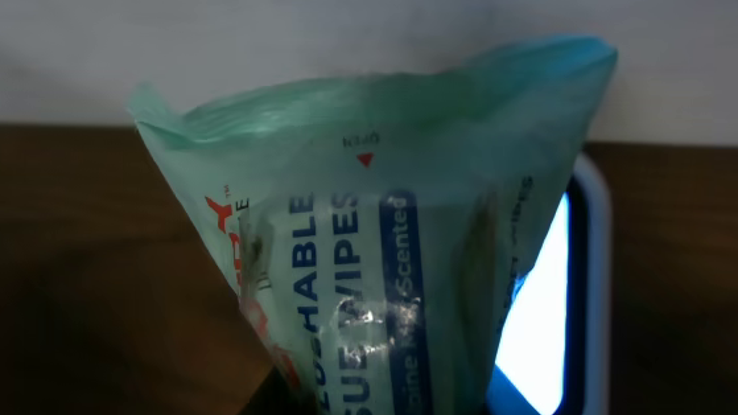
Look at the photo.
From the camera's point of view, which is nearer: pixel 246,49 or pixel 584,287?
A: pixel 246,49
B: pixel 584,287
B
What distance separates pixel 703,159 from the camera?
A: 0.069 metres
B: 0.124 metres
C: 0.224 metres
C
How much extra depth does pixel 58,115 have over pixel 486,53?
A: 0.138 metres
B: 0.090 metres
B
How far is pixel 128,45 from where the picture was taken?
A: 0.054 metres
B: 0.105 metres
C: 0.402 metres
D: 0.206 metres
D
